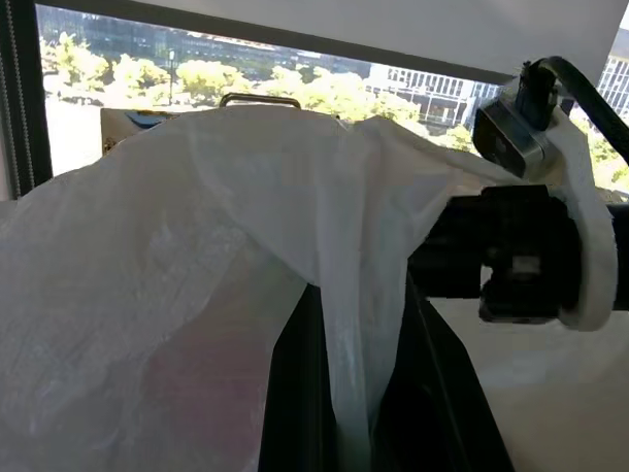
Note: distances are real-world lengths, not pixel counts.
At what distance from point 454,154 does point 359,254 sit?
0.069 m

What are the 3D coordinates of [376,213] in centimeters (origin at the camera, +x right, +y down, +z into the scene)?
(1.2, -0.4, 7.9)

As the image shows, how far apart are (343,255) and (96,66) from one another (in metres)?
0.794

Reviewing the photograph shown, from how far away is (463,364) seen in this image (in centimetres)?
6.3

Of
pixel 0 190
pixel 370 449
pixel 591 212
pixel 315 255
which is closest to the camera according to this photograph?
pixel 370 449

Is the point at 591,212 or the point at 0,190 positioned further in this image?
the point at 0,190

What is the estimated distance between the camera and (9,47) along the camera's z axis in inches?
21.14

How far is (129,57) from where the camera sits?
0.719 meters

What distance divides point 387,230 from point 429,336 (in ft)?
0.069

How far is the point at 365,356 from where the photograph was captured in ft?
0.211

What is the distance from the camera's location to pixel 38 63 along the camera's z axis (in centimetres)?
56.5

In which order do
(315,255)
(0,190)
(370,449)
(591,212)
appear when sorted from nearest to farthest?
(370,449) < (315,255) < (591,212) < (0,190)

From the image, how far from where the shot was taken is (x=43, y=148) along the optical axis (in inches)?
23.67

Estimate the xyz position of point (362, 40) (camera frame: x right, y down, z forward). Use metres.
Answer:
(0.098, -0.403, 0.832)

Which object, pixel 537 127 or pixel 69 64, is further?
pixel 69 64

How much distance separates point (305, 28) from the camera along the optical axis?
78.3cm

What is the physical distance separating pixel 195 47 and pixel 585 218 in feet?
2.576

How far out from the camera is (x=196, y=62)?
0.772m

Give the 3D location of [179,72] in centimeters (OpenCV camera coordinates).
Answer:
(-25.7, -31.2, 76.8)

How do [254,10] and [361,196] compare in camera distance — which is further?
[254,10]

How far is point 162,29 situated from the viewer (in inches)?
28.18

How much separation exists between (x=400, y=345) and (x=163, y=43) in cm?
81.4
